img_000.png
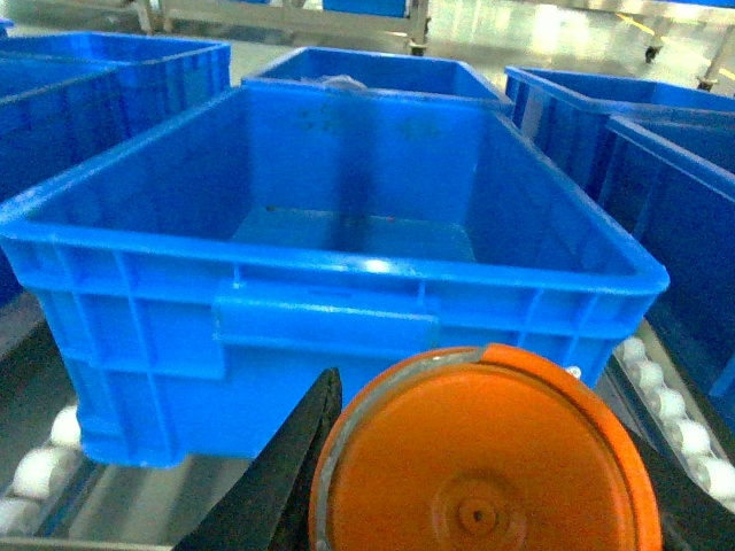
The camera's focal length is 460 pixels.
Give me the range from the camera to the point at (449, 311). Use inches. The depth is 8.4 in.
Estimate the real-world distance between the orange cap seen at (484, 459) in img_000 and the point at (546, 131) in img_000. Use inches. I'd say 31.0 in.
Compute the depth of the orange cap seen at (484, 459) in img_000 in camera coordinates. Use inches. The orange cap seen at (484, 459) in img_000 sits about 2.4 in away.
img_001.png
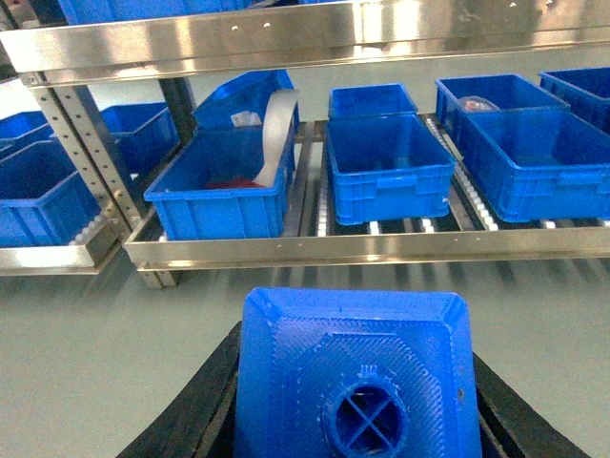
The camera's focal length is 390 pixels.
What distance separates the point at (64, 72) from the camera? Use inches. Its depth is about 30.8 in.
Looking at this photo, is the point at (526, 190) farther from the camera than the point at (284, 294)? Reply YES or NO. YES
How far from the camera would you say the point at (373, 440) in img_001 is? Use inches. Looks like 2.6 in.
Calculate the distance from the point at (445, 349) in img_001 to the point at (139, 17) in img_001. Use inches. Close to 33.7 in.
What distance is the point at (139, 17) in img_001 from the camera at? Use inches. 28.2 in.
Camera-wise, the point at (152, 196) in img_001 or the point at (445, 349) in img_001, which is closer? The point at (445, 349) in img_001 is nearer the lens.
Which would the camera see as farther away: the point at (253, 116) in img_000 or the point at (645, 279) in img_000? The point at (253, 116) in img_000, I'd say.
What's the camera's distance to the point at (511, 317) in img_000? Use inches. I'd say 8.5 in.
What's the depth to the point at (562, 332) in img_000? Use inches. 8.5 in, roughly.
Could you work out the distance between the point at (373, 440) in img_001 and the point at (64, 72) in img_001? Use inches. That's roughly 37.9 in.
